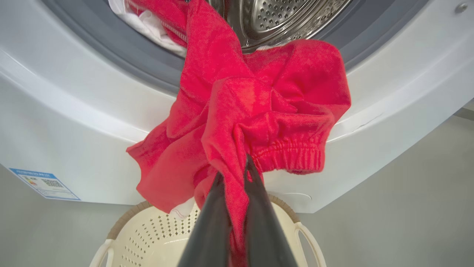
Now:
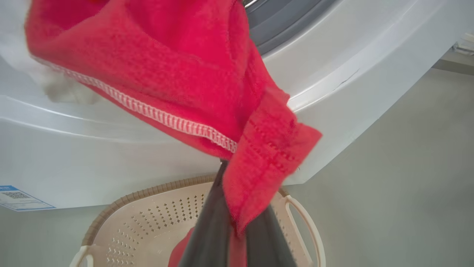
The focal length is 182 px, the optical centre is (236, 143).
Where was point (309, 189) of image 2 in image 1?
[320, 219]
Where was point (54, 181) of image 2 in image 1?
[93, 175]
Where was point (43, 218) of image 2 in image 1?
[65, 208]
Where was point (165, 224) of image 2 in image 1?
[179, 232]
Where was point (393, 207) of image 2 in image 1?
[402, 249]
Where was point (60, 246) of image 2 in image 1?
[77, 238]
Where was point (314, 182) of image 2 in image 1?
[325, 212]
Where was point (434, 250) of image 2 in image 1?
out of view
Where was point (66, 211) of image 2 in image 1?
[87, 205]
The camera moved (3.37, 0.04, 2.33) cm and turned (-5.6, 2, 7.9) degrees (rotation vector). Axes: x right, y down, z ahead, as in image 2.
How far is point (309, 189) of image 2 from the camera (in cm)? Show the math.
In image 1: (320, 219)
Lens distortion: small
Corrected for the turn = (320, 219) rotated by (5.6, -2, -7.9) degrees = (318, 187)
Disparity in x = 318 - 309 = 9 px, too small to triangulate
Estimated depth: about 46.8 cm
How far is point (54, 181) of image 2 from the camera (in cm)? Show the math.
In image 1: (93, 175)
Lens distortion: too large to triangulate
Estimated depth: about 24.2 cm
